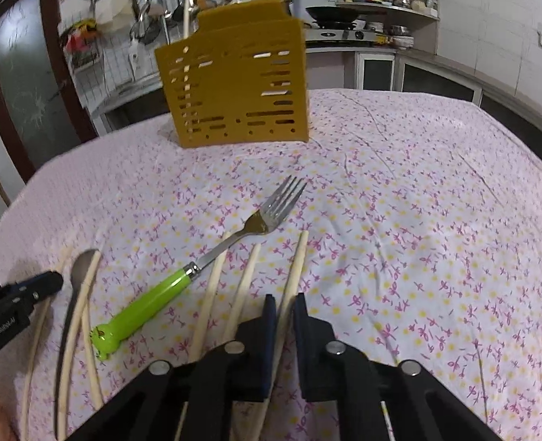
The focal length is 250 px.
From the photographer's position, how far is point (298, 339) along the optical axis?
87 mm

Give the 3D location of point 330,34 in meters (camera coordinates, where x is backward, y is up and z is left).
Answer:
(-0.913, 0.912, -0.271)

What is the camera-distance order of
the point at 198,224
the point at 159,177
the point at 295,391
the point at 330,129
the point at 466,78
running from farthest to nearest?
the point at 466,78
the point at 330,129
the point at 159,177
the point at 198,224
the point at 295,391

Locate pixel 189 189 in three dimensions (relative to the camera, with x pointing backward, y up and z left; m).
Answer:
(-0.208, 0.028, 0.073)

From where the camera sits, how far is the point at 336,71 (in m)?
1.064

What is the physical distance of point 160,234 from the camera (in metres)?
0.174

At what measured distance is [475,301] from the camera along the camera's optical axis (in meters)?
0.102

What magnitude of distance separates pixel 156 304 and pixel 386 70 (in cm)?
150.7

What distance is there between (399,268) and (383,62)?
140.2 cm

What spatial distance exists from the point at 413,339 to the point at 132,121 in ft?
3.636

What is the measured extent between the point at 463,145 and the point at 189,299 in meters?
0.325

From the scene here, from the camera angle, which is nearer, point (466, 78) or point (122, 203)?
point (122, 203)

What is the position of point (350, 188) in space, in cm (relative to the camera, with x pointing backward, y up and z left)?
(-18.2, 2.5, -6.1)

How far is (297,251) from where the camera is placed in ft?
0.486

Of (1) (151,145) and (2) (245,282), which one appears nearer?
(2) (245,282)

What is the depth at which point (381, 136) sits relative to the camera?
0.238 m

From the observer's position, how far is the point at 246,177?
20.9 cm

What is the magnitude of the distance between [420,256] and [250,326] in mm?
110

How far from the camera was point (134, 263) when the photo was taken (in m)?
0.157

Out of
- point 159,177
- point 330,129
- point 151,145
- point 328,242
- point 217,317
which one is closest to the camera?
point 217,317

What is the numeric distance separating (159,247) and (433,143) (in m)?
0.291

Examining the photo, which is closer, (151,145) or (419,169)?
(419,169)

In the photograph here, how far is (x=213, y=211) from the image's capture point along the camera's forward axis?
0.183 meters
